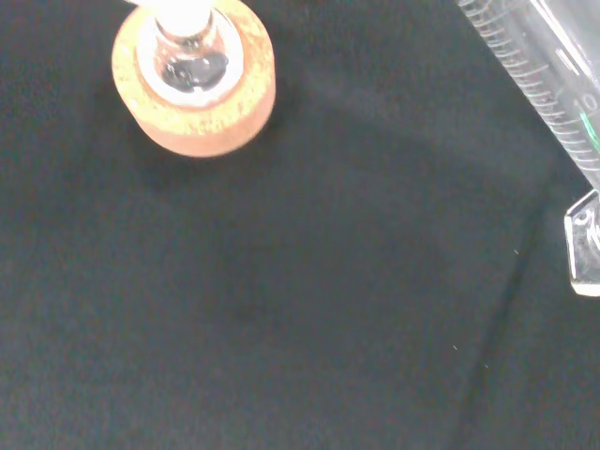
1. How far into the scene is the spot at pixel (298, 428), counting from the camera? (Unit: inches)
10.8 inches
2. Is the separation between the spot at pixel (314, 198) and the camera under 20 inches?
yes
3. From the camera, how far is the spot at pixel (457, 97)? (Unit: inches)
12.5 inches
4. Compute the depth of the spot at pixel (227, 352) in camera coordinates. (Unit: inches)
11.0 inches
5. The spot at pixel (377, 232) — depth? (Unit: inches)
11.7 inches
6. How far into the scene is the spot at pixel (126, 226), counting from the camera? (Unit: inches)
11.5 inches
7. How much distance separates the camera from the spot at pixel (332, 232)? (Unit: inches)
11.7 inches
